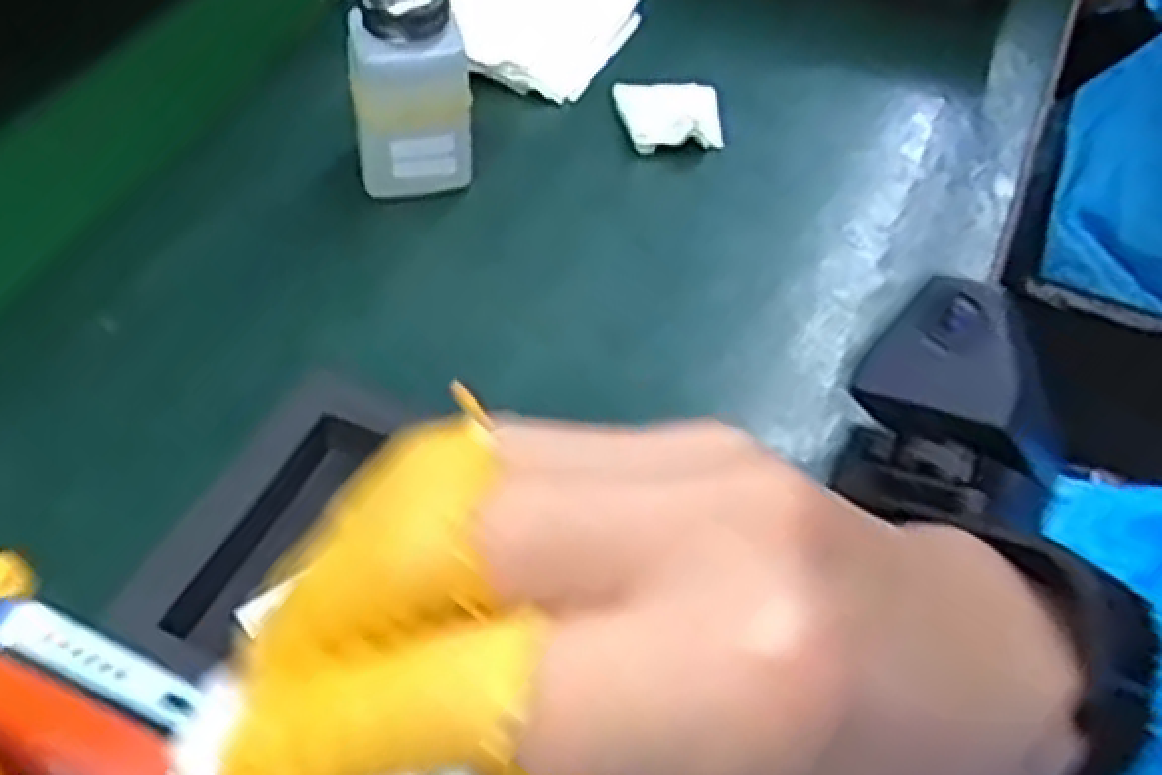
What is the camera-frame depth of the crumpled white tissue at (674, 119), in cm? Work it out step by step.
Edge pixels: (615, 112), (720, 113)
Physical size across the line of sight ≈ 5.5 cm
Apparent size = √((720 − 615)² + (113 − 112)²) = 105 px
Focal length ≈ 1260 px
Distance = focal length × physical size ÷ apparent size = 1260 × 5.5 ÷ 105 = 66.0 cm
